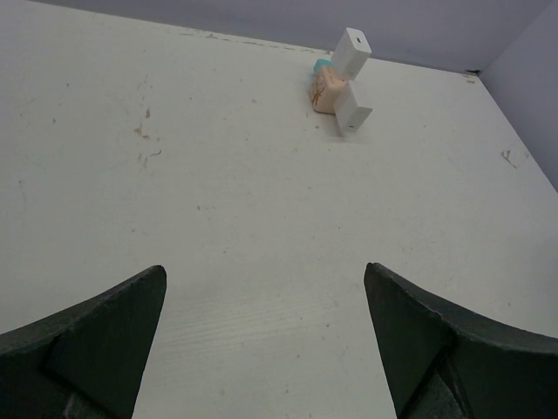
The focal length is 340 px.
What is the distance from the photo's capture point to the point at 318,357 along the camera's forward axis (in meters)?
0.367

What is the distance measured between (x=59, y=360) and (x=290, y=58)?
63.4 cm

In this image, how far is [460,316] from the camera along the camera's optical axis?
8.8 cm

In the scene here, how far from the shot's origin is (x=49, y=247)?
1.081 ft

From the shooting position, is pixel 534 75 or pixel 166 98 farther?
pixel 534 75

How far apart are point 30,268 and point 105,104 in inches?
8.89

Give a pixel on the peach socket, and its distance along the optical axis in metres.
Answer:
[325, 89], 0.538 metres

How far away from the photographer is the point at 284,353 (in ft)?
1.170

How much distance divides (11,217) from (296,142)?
35.9 centimetres

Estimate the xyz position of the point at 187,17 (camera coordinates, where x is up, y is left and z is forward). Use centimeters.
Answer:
(33.5, 16.7, 58.0)

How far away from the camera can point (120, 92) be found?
1.484 feet

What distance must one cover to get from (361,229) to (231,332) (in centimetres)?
22.8

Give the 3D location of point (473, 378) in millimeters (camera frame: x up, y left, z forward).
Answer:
(-33, -38, 68)

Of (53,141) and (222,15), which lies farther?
(222,15)

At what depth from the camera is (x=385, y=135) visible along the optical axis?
0.599 metres

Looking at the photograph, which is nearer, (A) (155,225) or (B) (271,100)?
(A) (155,225)

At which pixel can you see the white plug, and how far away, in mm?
(351,106), 506 mm

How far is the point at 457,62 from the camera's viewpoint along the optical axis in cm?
84.5

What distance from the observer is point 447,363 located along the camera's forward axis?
0.256 ft
